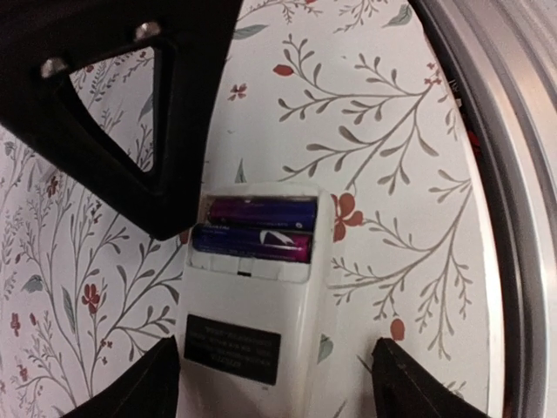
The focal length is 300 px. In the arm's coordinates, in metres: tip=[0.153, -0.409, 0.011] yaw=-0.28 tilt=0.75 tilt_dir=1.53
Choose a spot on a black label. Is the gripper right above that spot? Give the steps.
Black label: at (232, 348)
Spot straight below the gripper: (277, 355)
Error right in the picture: about -0.013 m
Error up in the picture: about 0.004 m
Picture right, in the arm's axes = (cos(yaw), sin(yaw)) = (cos(-0.28), sin(-0.28)) = (0.961, -0.276)
Picture up, in the arm's axes = (-sin(yaw), cos(yaw)) = (0.276, 0.961)
Move = error right * picture right + error up * picture up = -0.013 * (0.961, -0.276) + 0.004 * (0.276, 0.961) = (-0.011, 0.007) m
Target = tip + move = (0.153, -0.409) + (-0.011, 0.007) = (0.142, -0.402) m
Distance to move = sqrt((-0.011)^2 + 0.007^2) = 0.013 m
Lined up (within 0.02 m)? 0.013 < 0.02, so yes
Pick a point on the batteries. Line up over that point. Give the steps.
Batteries: at (252, 244)
Spot straight below the gripper: (277, 355)
Error right in the picture: about -0.006 m
Error up in the picture: about 0.038 m
Picture right, in the arm's axes = (cos(yaw), sin(yaw)) = (cos(-0.28), sin(-0.28)) = (0.961, -0.276)
Picture up, in the arm's axes = (-sin(yaw), cos(yaw)) = (0.276, 0.961)
Move = error right * picture right + error up * picture up = -0.006 * (0.961, -0.276) + 0.038 * (0.276, 0.961) = (0.005, 0.038) m
Target = tip + move = (0.153, -0.409) + (0.005, 0.038) = (0.158, -0.371) m
Distance to move = sqrt(0.005^2 + 0.038^2) = 0.038 m
Lined up already (within 0.02 m)? 0.038 >= 0.02, so no
